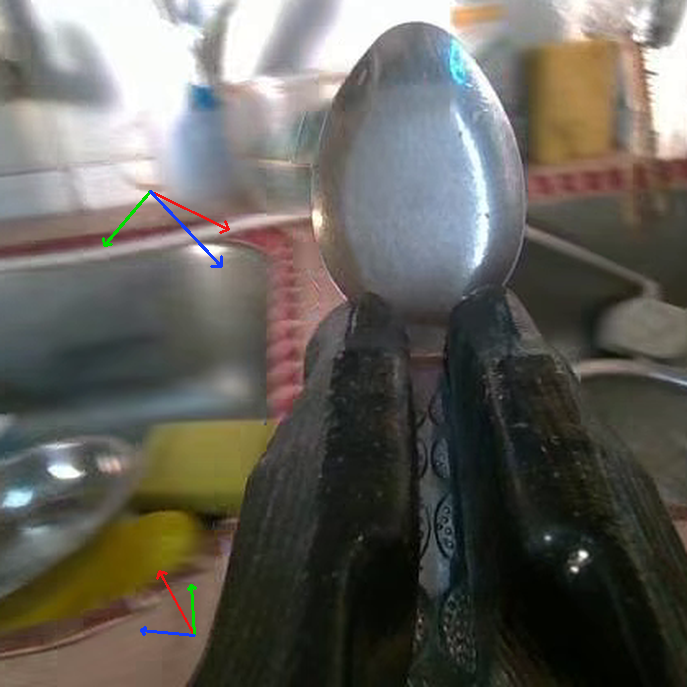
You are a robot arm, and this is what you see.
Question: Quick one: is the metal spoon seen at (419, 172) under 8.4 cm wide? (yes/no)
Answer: Yes

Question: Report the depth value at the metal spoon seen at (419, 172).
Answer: 10.7 cm

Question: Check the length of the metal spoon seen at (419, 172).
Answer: 5.2 cm

